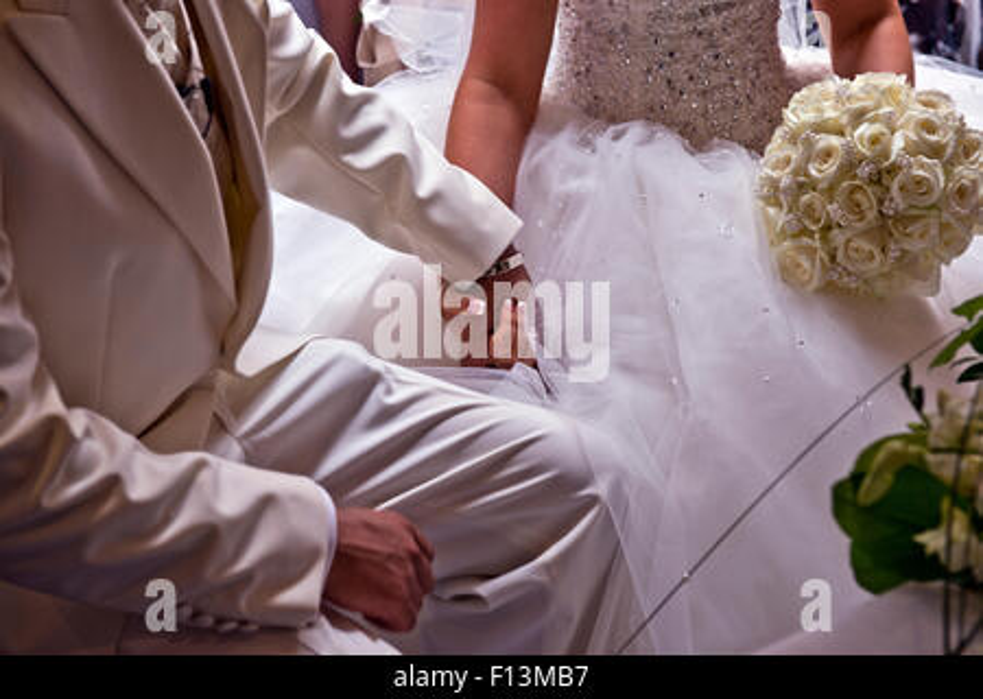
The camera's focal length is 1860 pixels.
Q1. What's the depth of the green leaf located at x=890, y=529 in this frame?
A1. 158 centimetres.

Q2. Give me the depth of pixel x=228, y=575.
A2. 188 centimetres.

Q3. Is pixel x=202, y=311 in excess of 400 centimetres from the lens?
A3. No.

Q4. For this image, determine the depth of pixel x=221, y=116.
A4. 207 centimetres.

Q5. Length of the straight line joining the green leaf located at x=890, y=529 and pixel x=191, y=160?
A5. 84 centimetres.

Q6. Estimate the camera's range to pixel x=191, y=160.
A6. 197 centimetres.

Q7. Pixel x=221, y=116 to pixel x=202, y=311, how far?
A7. 22 centimetres.

